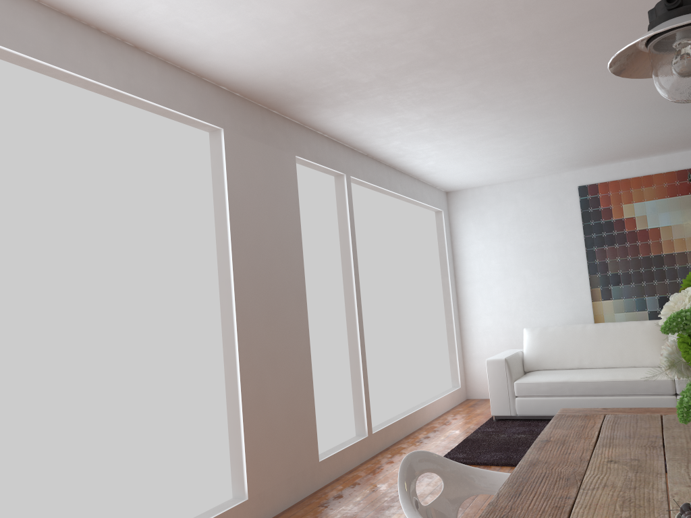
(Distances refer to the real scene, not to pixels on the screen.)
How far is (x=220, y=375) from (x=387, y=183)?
3970 mm

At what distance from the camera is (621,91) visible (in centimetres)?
416

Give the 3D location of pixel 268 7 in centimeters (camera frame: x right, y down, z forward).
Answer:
(-34, -111, 264)

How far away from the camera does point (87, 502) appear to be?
6641 millimetres

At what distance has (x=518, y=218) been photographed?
22.8ft

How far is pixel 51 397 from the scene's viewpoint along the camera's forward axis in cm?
693

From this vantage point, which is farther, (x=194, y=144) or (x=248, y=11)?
(x=194, y=144)

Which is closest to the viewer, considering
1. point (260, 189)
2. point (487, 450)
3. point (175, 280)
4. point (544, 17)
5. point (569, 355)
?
point (544, 17)

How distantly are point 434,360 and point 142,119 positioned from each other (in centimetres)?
516

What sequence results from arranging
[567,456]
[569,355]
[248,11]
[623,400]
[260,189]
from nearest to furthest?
1. [567,456]
2. [248,11]
3. [260,189]
4. [623,400]
5. [569,355]

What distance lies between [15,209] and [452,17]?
19.9ft

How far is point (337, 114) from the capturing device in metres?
4.14

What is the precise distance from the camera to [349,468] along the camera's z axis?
4.35 meters

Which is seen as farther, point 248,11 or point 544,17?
point 544,17

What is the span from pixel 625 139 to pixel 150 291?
19.5ft

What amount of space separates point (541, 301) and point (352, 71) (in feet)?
14.1

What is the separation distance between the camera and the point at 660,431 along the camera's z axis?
168cm

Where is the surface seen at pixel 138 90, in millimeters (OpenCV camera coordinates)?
(-1001, -818, 2897)

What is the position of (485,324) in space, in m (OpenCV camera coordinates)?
(1.65, 0.77, 7.07)

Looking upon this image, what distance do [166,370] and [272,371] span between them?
15.5 ft

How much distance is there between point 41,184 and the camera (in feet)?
23.7

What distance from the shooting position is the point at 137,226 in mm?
7973
